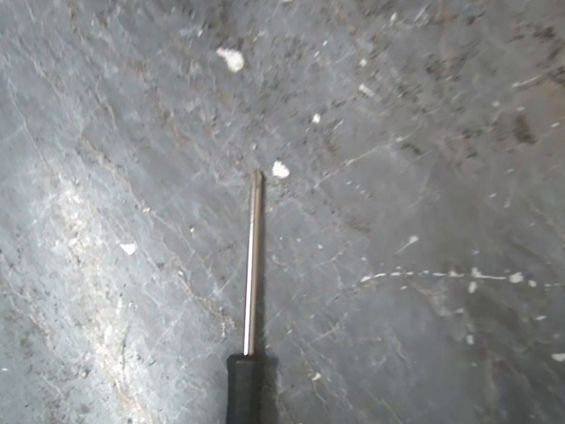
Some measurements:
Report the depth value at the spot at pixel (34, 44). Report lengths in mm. 176 millimetres from the camera.
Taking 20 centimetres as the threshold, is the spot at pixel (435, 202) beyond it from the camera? Nope.
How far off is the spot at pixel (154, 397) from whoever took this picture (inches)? It's about 5.8 inches away.
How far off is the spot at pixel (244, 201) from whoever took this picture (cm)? The spot at pixel (244, 201) sits about 16.4 centimetres away.
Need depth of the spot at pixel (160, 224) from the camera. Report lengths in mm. Maybe 161 millimetres.
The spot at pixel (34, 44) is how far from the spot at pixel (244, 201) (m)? My estimate is 0.113 metres.
